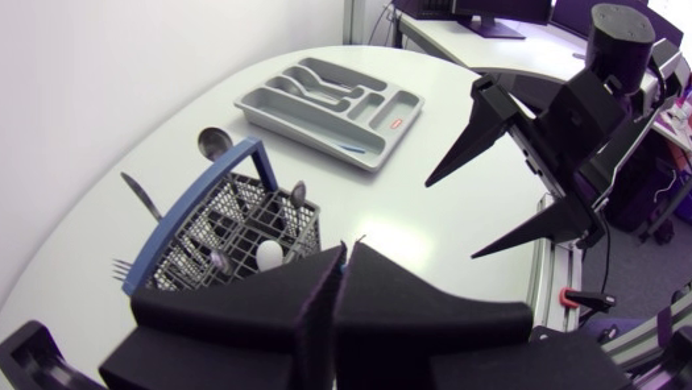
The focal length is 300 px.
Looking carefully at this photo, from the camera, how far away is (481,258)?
442mm

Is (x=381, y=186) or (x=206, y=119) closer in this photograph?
(x=381, y=186)

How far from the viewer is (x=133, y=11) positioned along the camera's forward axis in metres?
0.44

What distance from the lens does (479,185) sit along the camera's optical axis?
0.54 meters

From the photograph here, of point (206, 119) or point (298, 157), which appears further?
point (206, 119)

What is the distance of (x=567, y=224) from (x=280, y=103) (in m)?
0.62

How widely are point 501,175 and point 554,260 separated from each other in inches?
8.98

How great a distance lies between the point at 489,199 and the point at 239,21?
833 millimetres

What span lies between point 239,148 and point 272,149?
317 mm

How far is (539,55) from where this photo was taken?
107.0 centimetres

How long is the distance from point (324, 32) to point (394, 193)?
0.99 m

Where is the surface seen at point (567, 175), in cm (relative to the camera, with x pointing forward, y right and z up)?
(17.4, 16.1, 1.1)

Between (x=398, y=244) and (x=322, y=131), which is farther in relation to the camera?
(x=322, y=131)

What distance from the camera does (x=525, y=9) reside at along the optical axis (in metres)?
1.06

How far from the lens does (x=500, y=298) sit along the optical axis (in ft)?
1.30

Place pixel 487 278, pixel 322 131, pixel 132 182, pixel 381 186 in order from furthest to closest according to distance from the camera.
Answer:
1. pixel 322 131
2. pixel 381 186
3. pixel 487 278
4. pixel 132 182

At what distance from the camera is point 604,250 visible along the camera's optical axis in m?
1.21

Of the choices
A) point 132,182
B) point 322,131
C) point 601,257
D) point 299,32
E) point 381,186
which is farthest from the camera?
point 601,257

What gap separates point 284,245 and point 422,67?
768 mm

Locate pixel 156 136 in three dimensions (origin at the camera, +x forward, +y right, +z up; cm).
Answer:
(62.5, -47.4, 13.6)

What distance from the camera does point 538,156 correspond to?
19.0 cm

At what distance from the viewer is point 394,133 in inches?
23.21

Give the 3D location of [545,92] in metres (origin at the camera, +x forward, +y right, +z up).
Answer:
(1.853, 1.550, 0.774)
